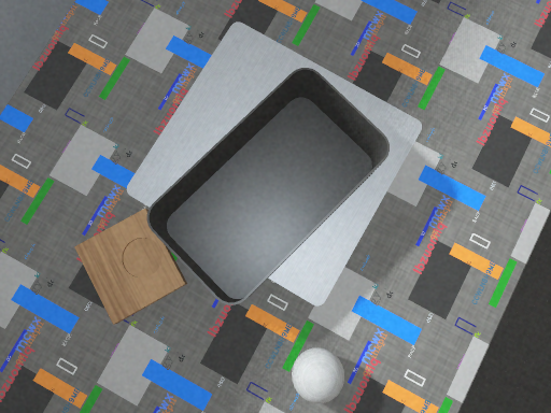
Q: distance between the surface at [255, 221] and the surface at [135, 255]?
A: 5.7 inches
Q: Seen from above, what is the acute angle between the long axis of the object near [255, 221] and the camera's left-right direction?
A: 45°
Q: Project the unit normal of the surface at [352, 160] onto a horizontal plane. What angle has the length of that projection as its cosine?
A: 90°
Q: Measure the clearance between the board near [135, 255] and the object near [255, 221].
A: 0.2 inches
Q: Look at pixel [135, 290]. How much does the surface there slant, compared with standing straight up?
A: 90°
